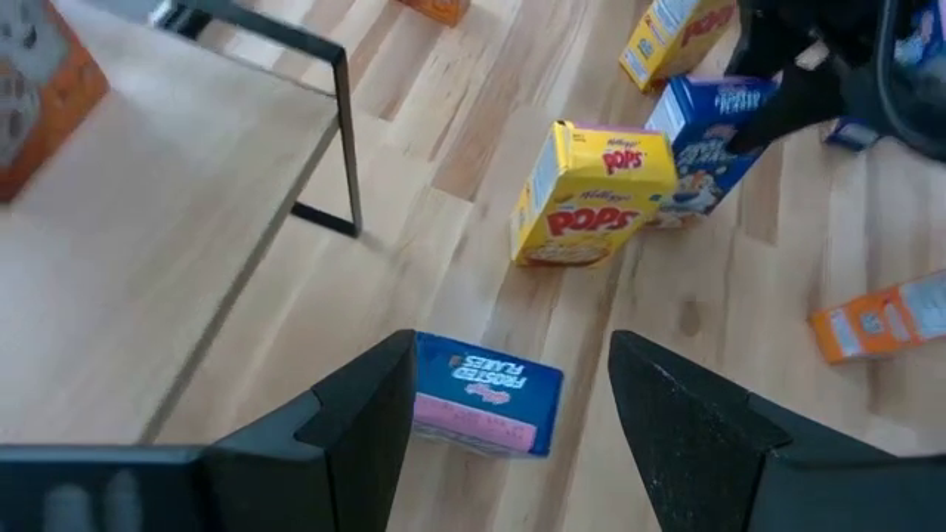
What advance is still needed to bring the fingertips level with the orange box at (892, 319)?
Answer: 20.8 cm
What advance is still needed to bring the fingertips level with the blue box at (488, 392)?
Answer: 8.4 cm
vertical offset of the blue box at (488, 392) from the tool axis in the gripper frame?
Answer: 6.8 cm down
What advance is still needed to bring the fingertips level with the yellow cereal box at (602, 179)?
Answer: 17.9 cm
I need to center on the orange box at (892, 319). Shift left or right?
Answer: right
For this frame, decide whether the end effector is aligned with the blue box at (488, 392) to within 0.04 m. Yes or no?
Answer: no
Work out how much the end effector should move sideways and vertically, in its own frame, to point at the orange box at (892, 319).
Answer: 28.4 cm to the right, then 9.3 cm down
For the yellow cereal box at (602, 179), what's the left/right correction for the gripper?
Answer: 6.2 cm to the right
